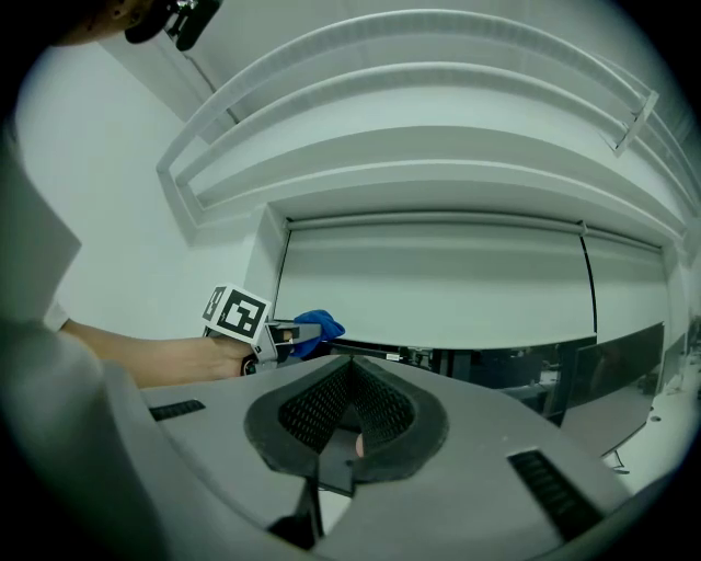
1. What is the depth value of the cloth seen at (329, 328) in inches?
12.3 in
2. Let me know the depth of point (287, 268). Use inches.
35.4 in
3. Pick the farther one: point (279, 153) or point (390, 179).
point (279, 153)
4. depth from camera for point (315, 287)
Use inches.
32.0 in
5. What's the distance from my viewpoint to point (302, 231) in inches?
37.1 in
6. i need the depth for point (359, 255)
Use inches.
31.3 in
